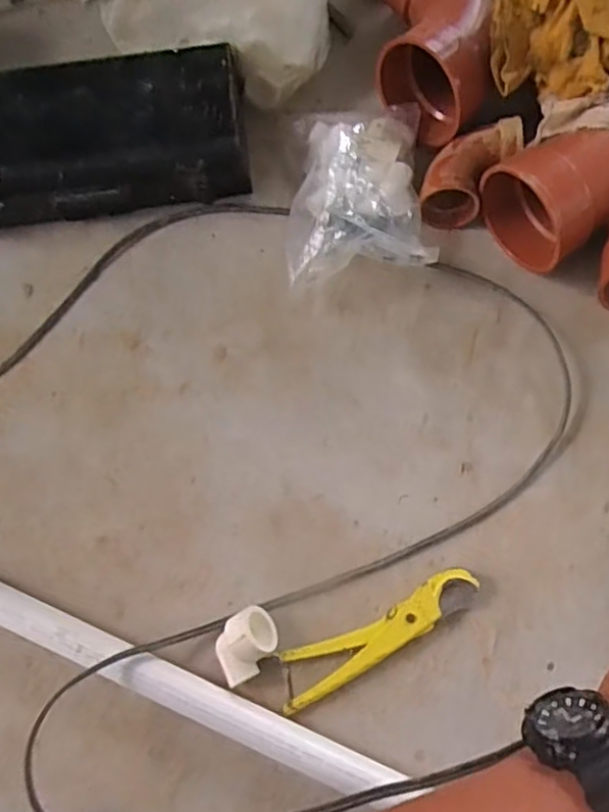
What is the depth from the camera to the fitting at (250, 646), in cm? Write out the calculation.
Opposite edges: (217, 658), (276, 627)
Physical span parallel to the image plane: about 6.0 cm
Span in the image = sqrt((276 - 217)^2 + (658 - 627)^2) = 67 px
Focal length: about 650 px
Depth = focal length * physical span / span in the image = 650 * 6.0 / 67 = 58.2 cm
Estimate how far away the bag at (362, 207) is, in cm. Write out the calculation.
Opposite edges: (320, 113), (320, 281)
Physical span parallel to the image plane: about 18.3 cm
Span in the image = 281 - 113 = 168 px
Depth = focal length * physical span / span in the image = 650 * 18.3 / 168 = 70.8 cm
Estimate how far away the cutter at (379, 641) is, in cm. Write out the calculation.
Opposite edges: (290, 698), (479, 587)
Physical span parallel to the image plane: about 19.8 cm
Span in the image = sqrt((479 - 290)^2 + (698 - 587)^2) = 219 px
Depth = focal length * physical span / span in the image = 650 * 19.8 / 219 = 58.8 cm
